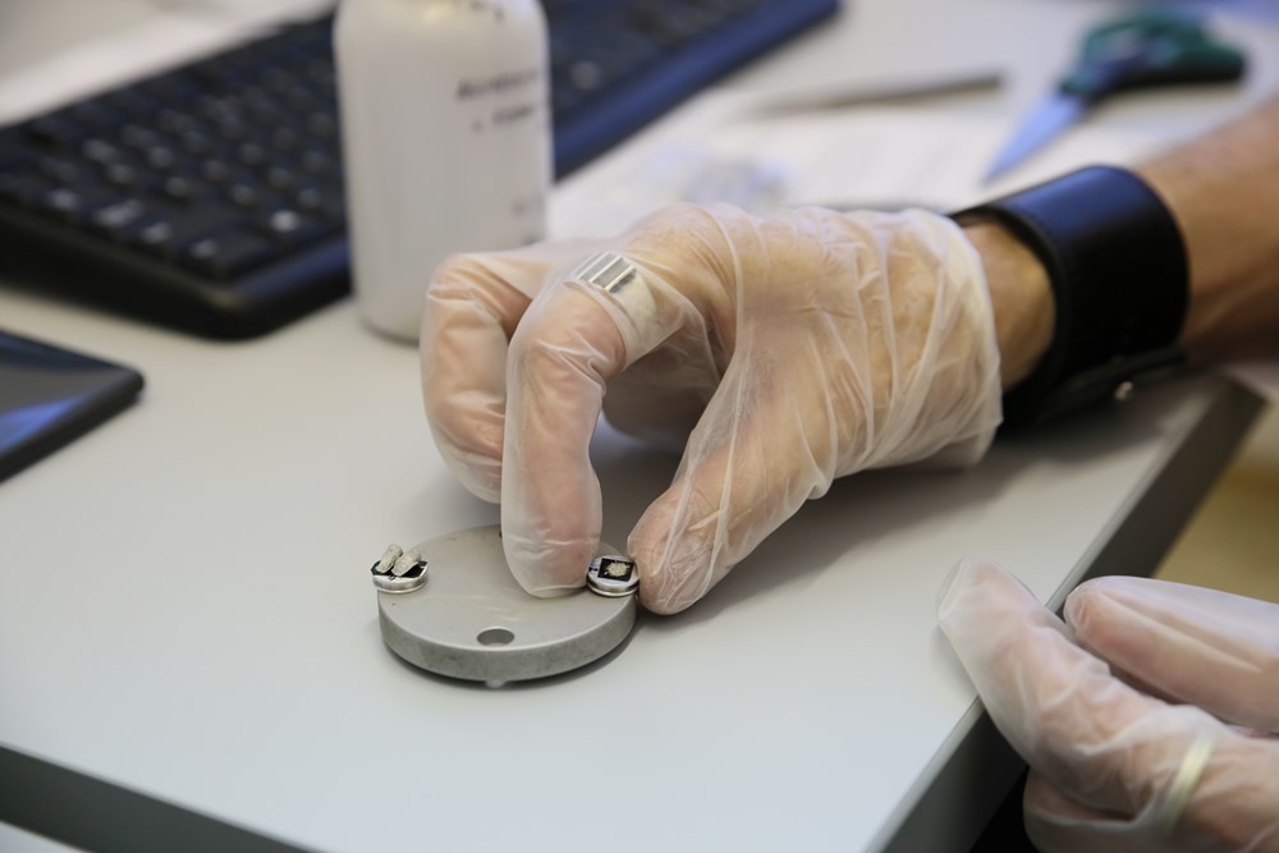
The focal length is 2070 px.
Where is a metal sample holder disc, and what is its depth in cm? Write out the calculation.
Position in the image: (495, 615)
Opposite edges: (377, 600), (628, 633)
Apparent size = √((628 - 377)² + (633 - 600)²) = 253 px
True size ≈ 6.0 cm
Distance from the camera = focal length · true size / apparent size = 2070 · 6.0 / 253 = 49.1 cm
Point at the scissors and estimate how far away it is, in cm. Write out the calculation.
Position in the image: (1124, 70)
Opposite edges: (986, 173), (1206, 32)
Apparent size = √((1206 - 986)² + (173 - 32)²) = 261 px
True size ≈ 10.9 cm
Distance from the camera = focal length · true size / apparent size = 2070 · 10.9 / 261 = 86.4 cm
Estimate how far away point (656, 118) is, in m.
0.807
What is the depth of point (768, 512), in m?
0.521
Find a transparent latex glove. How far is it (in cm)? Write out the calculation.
Position in the image: (707, 375)
Opposite edges: (431, 426), (989, 324)
Apparent size = √((989 - 431)² + (426 - 324)²) = 567 px
True size ≈ 14.6 cm
Distance from the camera = focal length · true size / apparent size = 2070 · 14.6 / 567 = 53.3 cm
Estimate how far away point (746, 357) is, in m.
0.528
